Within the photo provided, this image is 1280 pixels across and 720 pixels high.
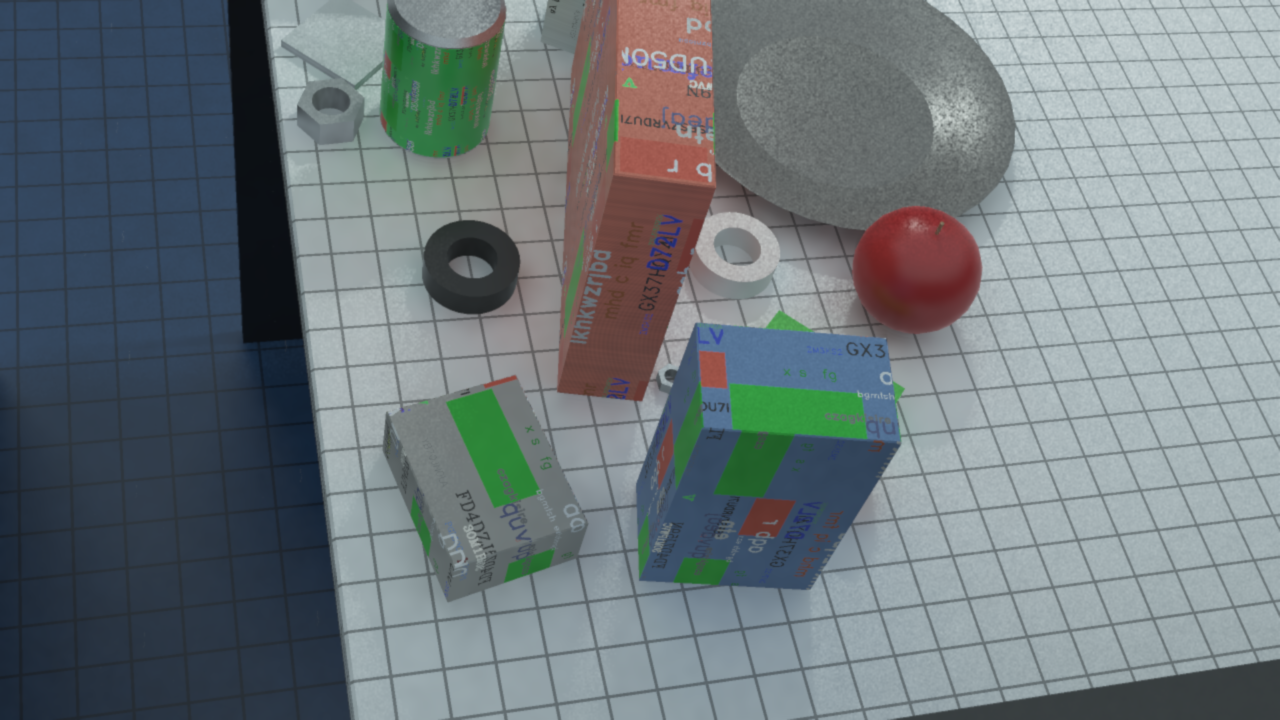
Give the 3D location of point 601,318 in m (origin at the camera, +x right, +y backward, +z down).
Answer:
(-0.022, -0.883, -0.024)

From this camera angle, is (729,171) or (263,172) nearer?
(729,171)

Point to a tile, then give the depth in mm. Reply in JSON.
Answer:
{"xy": [340, 41], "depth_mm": 1068}

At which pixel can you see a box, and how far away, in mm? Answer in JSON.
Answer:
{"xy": [483, 487], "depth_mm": 852}

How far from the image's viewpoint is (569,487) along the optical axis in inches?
33.93

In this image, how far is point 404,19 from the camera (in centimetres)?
94.7

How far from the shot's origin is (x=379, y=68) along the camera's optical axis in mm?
1068

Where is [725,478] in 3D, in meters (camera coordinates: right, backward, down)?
(0.044, -0.791, 0.060)

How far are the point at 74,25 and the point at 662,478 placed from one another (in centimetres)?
170.5

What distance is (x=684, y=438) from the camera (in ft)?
2.592

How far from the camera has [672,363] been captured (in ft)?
3.202

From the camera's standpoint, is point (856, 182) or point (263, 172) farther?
point (263, 172)

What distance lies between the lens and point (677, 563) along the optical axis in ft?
2.851

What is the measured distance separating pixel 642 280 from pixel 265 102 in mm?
902

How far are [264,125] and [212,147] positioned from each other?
52.9cm

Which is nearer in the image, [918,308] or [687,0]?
[687,0]

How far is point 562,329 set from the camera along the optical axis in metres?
0.956

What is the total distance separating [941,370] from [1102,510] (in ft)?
0.439

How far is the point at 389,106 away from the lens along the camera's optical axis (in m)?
1.009
